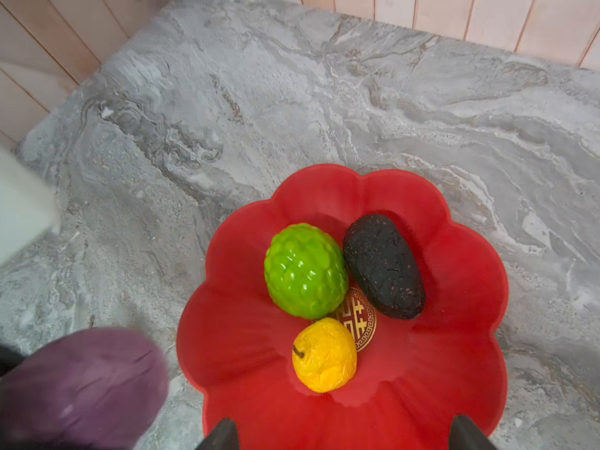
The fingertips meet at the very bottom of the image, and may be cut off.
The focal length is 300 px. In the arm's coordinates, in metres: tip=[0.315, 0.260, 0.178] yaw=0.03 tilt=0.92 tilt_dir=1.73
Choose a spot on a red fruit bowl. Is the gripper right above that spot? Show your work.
Red fruit bowl: pixel (351, 443)
Where the gripper would land: (370, 422)
Error right in the picture ≈ -0.014 m
Error up in the picture ≈ -0.013 m
Picture right, in the arm's axes = (cos(yaw), sin(yaw)) = (cos(0.03), sin(0.03)) = (1.000, 0.030)
Picture up, in the arm's axes = (-sin(yaw), cos(yaw)) = (-0.030, 1.000)
Move = error right * picture right + error up * picture up = -0.014 * (1.000, 0.030) + (-0.013) * (-0.030, 1.000) = (-0.014, -0.013) m
Goal = tip + move = (0.315, 0.260) + (-0.014, -0.013) = (0.301, 0.247) m
Distance to move = sqrt((-0.014)^2 + (-0.013)^2) = 0.019 m
Lined up (within 0.02 m)? 0.019 < 0.02, so yes
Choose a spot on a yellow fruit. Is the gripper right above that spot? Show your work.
Yellow fruit: pixel (324, 358)
Where the gripper would land: (370, 422)
Error right in the picture ≈ -0.028 m
Error up in the picture ≈ 0.039 m
Picture right, in the arm's axes = (cos(yaw), sin(yaw)) = (cos(0.03), sin(0.03)) = (1.000, 0.030)
Picture up, in the arm's axes = (-sin(yaw), cos(yaw)) = (-0.030, 1.000)
Move = error right * picture right + error up * picture up = -0.028 * (1.000, 0.030) + 0.039 * (-0.030, 1.000) = (-0.029, 0.038) m
Goal = tip + move = (0.315, 0.260) + (-0.029, 0.038) = (0.286, 0.298) m
Distance to move = sqrt((-0.029)^2 + 0.038^2) = 0.048 m
Lined up (within 0.02 m)? 0.048 >= 0.02, so no
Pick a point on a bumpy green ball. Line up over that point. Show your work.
Bumpy green ball: pixel (303, 263)
Where the gripper would land: (370, 422)
Error right in the picture ≈ -0.041 m
Error up in the picture ≈ 0.101 m
Picture right, in the arm's axes = (cos(yaw), sin(yaw)) = (cos(0.03), sin(0.03)) = (1.000, 0.030)
Picture up, in the arm's axes = (-sin(yaw), cos(yaw)) = (-0.030, 1.000)
Move = error right * picture right + error up * picture up = -0.041 * (1.000, 0.030) + 0.101 * (-0.030, 1.000) = (-0.044, 0.100) m
Goal = tip + move = (0.315, 0.260) + (-0.044, 0.100) = (0.271, 0.360) m
Distance to move = sqrt((-0.044)^2 + 0.100^2) = 0.109 m
Lined up to begin with (within 0.02 m)? 0.109 >= 0.02, so no
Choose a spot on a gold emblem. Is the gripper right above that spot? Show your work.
Gold emblem: pixel (357, 315)
Where the gripper would land: (370, 422)
Error right in the picture ≈ -0.009 m
Error up in the picture ≈ 0.082 m
Picture right, in the arm's axes = (cos(yaw), sin(yaw)) = (cos(0.03), sin(0.03)) = (1.000, 0.030)
Picture up, in the arm's axes = (-sin(yaw), cos(yaw)) = (-0.030, 1.000)
Move = error right * picture right + error up * picture up = -0.009 * (1.000, 0.030) + 0.082 * (-0.030, 1.000) = (-0.011, 0.082) m
Goal = tip + move = (0.315, 0.260) + (-0.011, 0.082) = (0.304, 0.342) m
Distance to move = sqrt((-0.011)^2 + 0.082^2) = 0.083 m
Lined up (within 0.02 m)? 0.083 >= 0.02, so no
